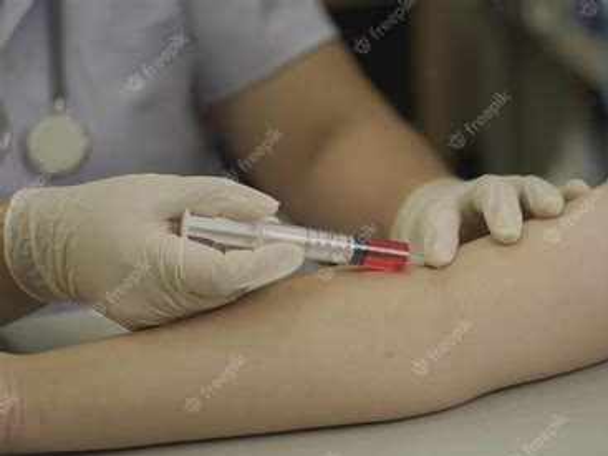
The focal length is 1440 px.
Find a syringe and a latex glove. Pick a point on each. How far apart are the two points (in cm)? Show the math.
Syringe: pixel (307, 241), depth ≈ 76.7 cm
Latex glove: pixel (476, 211), depth ≈ 84.2 cm
Gap across the image ≈ 9.6 cm
Depth gap = 84.2 − 76.7 = 7.5 cm
Distance = √(gap across the image² + depth gap²) = √(9.6² + 7.5²) = 12.2 cm
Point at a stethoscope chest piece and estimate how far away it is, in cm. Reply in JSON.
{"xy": [57, 145], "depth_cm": 94.2}
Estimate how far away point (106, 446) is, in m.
0.728
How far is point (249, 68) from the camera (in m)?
1.034
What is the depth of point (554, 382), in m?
0.758
